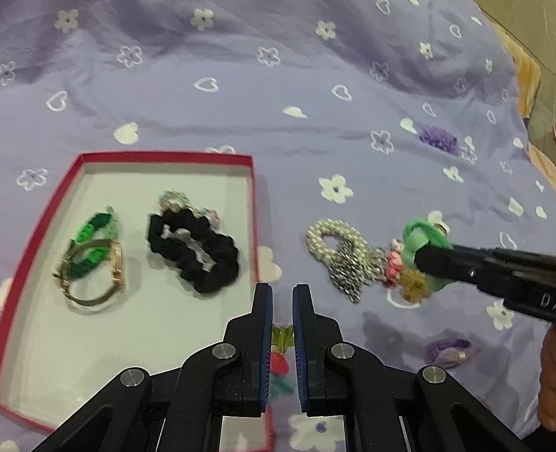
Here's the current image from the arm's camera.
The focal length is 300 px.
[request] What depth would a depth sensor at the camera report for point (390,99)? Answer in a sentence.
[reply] Point (390,99) is at a depth of 53.6 centimeters.
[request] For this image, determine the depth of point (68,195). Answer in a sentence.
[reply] Point (68,195) sits 26.7 centimeters from the camera.
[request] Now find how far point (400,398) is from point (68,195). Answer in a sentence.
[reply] Between point (68,195) and point (400,398), the distance is 33.9 centimeters.
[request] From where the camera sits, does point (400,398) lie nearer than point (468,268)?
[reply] yes
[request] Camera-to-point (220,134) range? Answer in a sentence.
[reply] Relative to the camera, point (220,134) sits at a depth of 37.3 centimeters.
